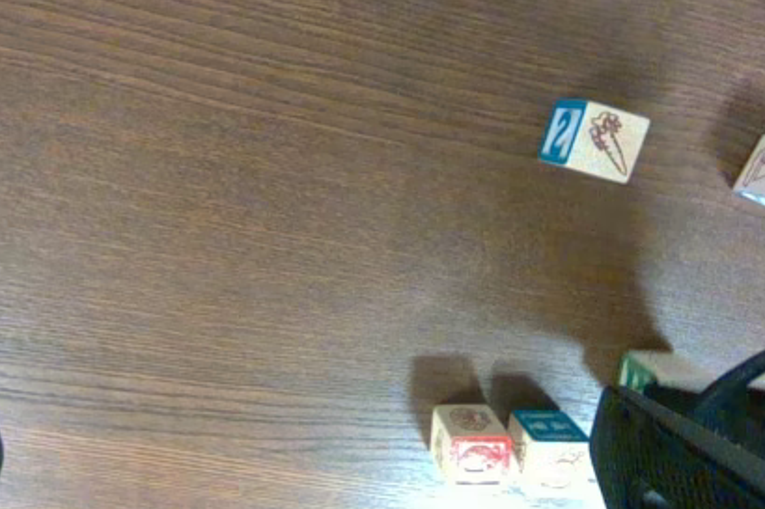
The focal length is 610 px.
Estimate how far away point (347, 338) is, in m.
0.307
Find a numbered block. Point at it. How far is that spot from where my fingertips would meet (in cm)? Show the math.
Where the fingertips would meet: at (292, 425), depth: about 9.5 cm
Numbered block: at (594, 135), depth: about 26.3 cm
Forward = object depth - fingertip depth = 26.3 - 9.5 = 16.8 cm
Right of the fingertips: about 13.0 cm
Down from the fingertips: about -6.7 cm
Total distance = sqrt(forward^2 + right^2 + down^2) = sqrt(16.8^2 + 13.0^2 + (-6.7)^2) = 22.3 cm
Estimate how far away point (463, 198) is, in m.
0.297
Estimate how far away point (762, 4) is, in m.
0.287
